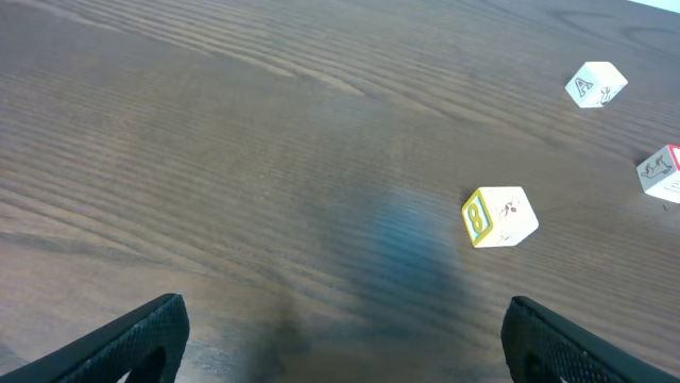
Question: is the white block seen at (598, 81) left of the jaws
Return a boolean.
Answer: False

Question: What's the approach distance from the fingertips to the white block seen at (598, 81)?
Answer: Close to 25.1 cm.

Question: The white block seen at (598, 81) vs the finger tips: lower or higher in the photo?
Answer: The white block seen at (598, 81) is higher in the photo.

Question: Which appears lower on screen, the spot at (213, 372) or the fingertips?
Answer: The spot at (213, 372) is lower in the picture.

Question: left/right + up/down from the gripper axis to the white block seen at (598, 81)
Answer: Move the gripper 23.1 cm right and 2.6 cm up.

